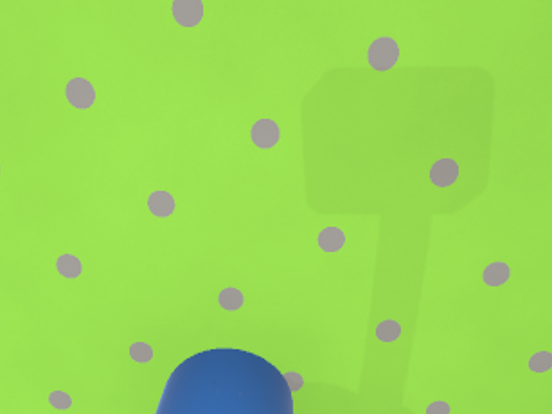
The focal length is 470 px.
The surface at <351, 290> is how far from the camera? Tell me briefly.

Around 16.5 cm.

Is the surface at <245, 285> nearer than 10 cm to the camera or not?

no

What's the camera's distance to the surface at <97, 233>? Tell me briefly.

Around 15.9 cm.

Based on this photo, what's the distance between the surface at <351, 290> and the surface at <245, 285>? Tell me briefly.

Estimated: 3.7 cm.

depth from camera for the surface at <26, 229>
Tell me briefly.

Roughly 15.8 cm.

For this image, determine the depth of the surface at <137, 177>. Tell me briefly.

Roughly 15.5 cm from the viewpoint.

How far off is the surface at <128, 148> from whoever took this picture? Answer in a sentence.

It's about 15.3 cm away.

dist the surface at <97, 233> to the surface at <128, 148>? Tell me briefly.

Close to 3.1 cm.

